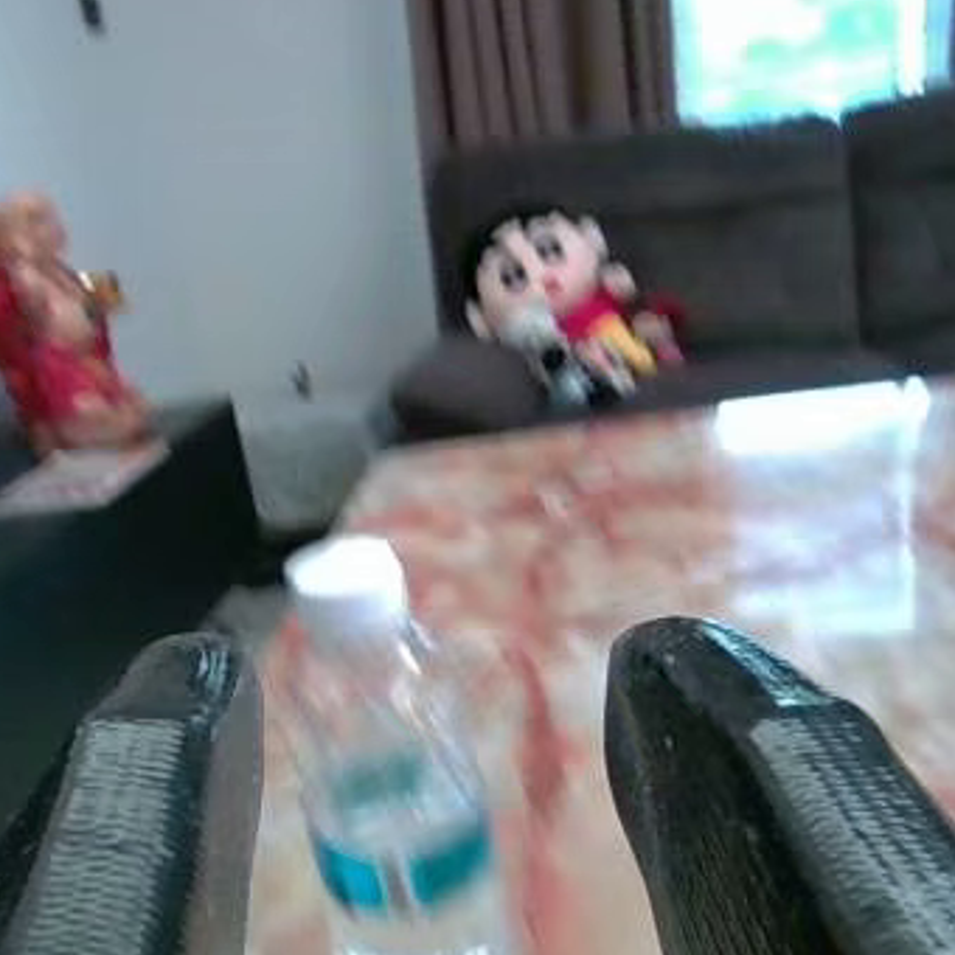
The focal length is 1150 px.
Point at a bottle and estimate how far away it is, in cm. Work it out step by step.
Location: (394, 796)
Edge pixels: (305, 802), (476, 766)
Span in pixels = sqrt((476 - 305)^2 + (802 - 766)^2) = 175 px
True span: about 4.9 cm
Distance = focal length * true span / span in pixels = 1150 * 4.9 / 175 = 32.2 cm
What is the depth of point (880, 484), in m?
0.665
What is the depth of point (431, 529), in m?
0.746
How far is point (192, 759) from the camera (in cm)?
6.8
